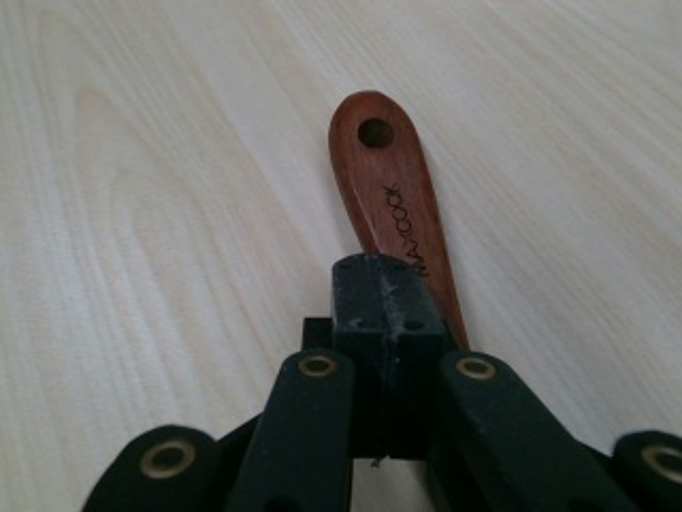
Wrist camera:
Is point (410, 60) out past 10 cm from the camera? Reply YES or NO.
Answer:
YES
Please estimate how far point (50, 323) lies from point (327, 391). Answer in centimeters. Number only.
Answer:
9.6
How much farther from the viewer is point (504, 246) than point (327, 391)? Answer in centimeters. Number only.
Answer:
5.9
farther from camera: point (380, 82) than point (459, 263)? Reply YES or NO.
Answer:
YES
